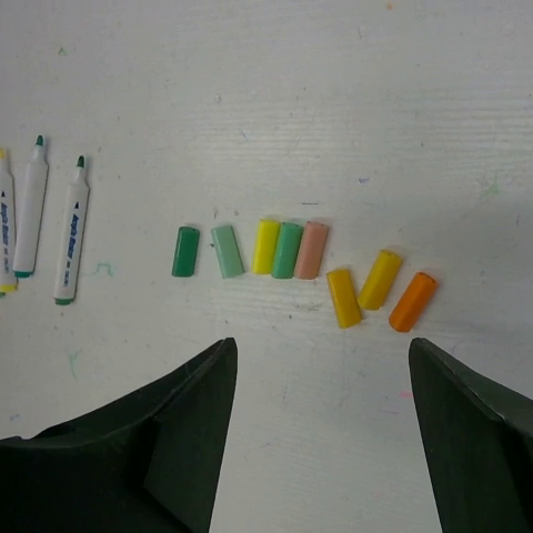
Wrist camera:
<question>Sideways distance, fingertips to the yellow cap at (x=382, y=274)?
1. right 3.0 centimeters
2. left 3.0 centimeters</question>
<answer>1</answer>
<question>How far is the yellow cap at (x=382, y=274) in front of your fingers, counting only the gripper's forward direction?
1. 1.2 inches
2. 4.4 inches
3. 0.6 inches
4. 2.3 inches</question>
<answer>4</answer>
